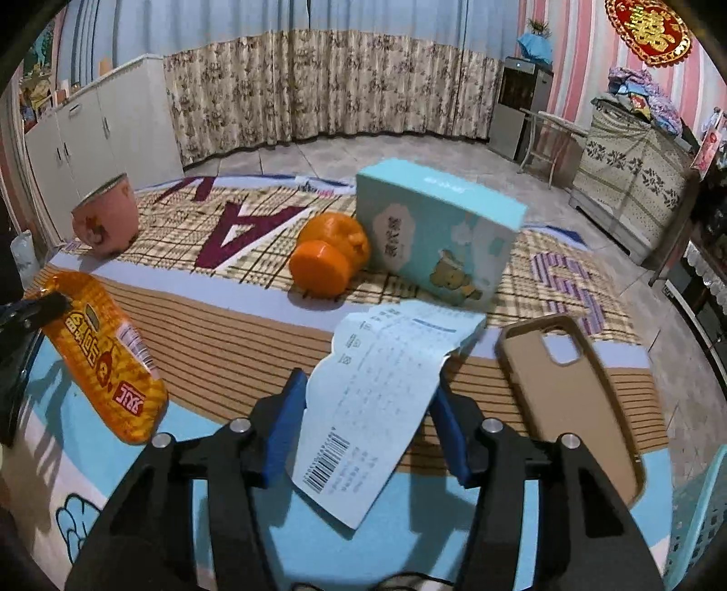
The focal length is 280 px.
> So how far away from us is point (x=235, y=199) in this picture? A rough figure will do.
273 mm
> Please determine how far apart point (x=261, y=82) and point (x=180, y=174) are. A rough figure will do.
873 mm
> Is point (x=321, y=332) more distant from the camera than 100 mm?
Yep
